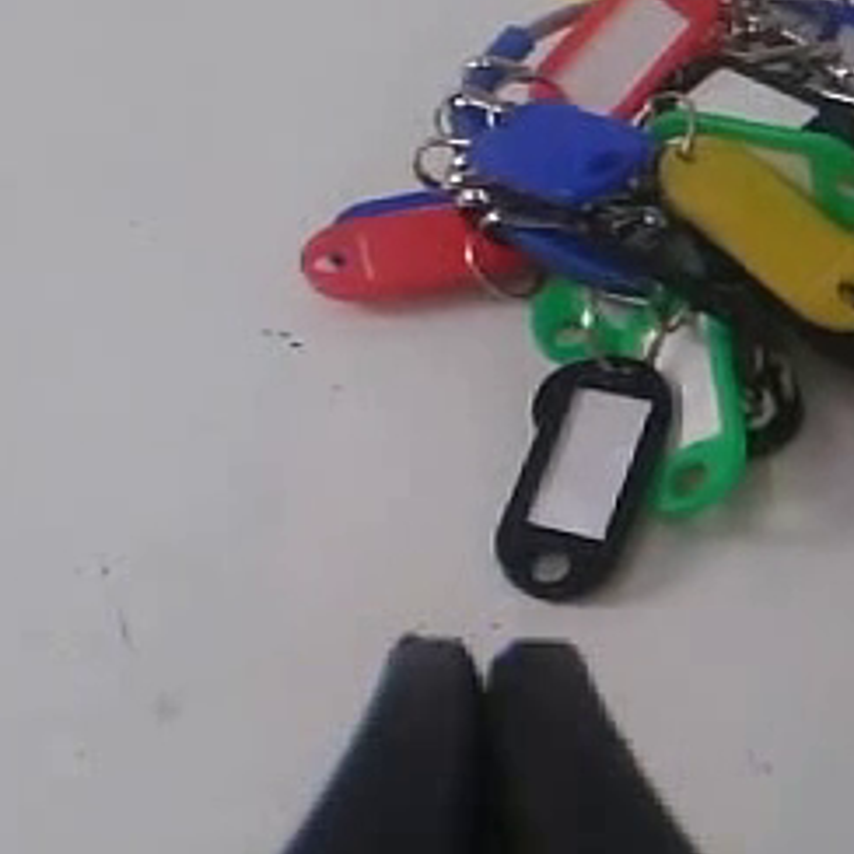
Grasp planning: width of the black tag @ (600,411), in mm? 21 mm.
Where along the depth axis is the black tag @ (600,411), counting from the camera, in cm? 28.3 cm.
